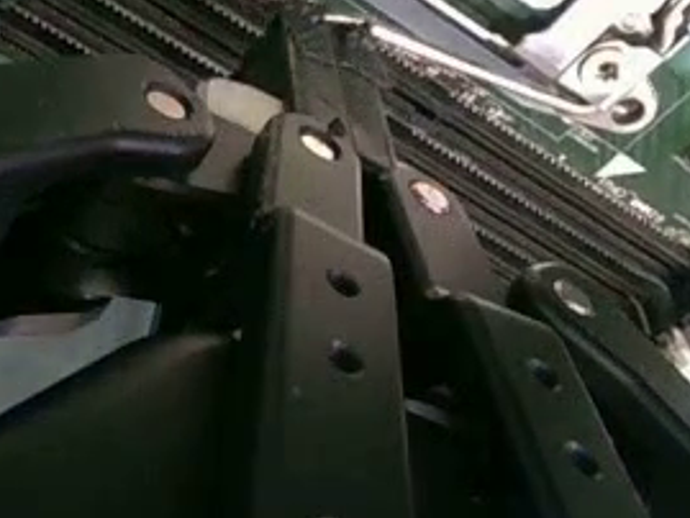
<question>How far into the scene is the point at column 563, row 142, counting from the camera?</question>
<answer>Approx. 184 millimeters</answer>
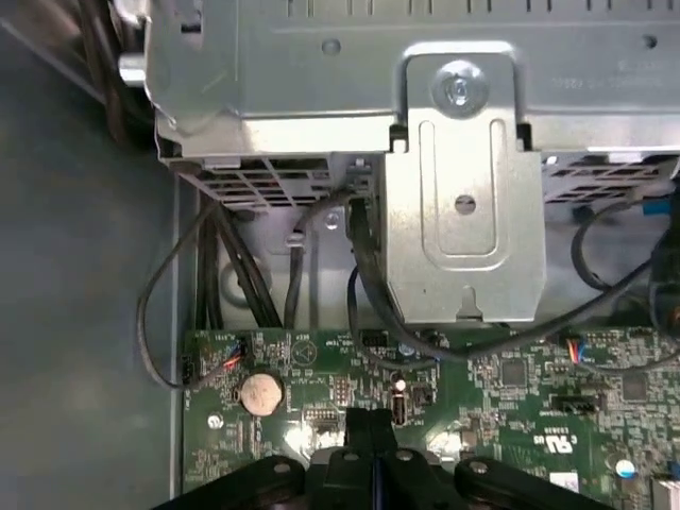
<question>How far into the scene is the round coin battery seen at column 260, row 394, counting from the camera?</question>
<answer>Approx. 201 millimeters</answer>
